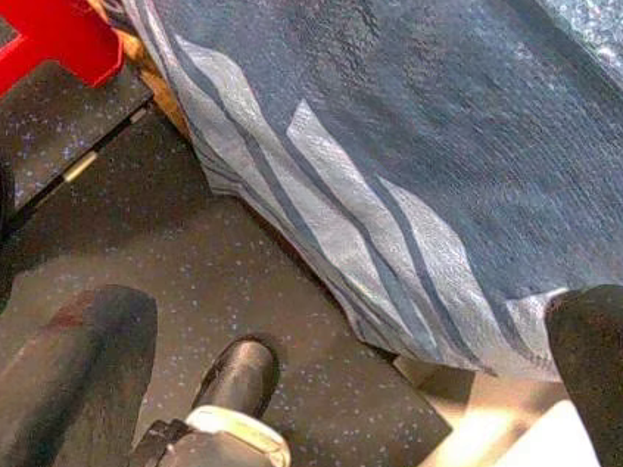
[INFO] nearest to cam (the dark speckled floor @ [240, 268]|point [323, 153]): Point [323, 153].
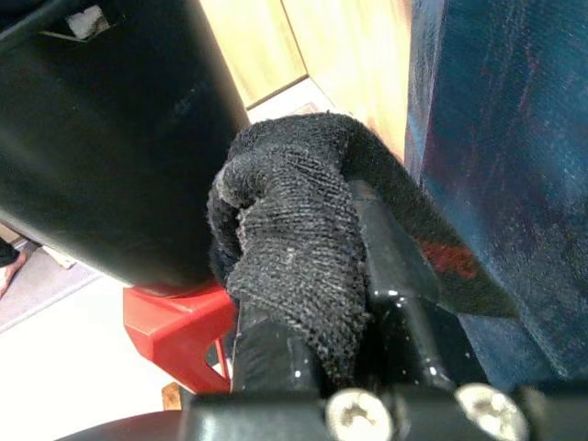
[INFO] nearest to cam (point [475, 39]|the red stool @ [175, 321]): Point [475, 39].
